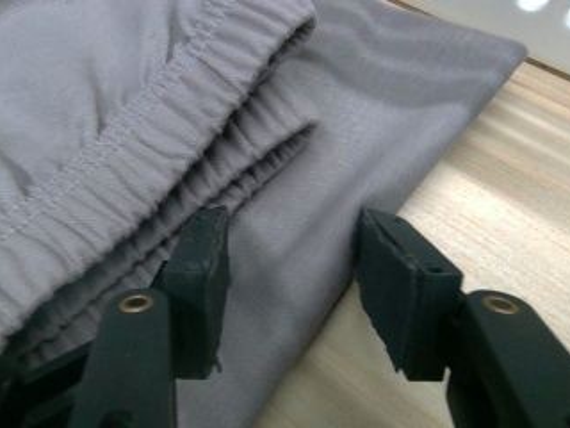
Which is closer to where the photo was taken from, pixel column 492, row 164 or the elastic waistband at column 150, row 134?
elastic waistband at column 150, row 134

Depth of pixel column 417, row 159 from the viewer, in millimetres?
115

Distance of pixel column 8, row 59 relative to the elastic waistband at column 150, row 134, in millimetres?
73

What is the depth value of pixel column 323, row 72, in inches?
5

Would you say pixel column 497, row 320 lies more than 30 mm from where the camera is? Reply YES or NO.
YES.

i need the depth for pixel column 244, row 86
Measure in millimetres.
100

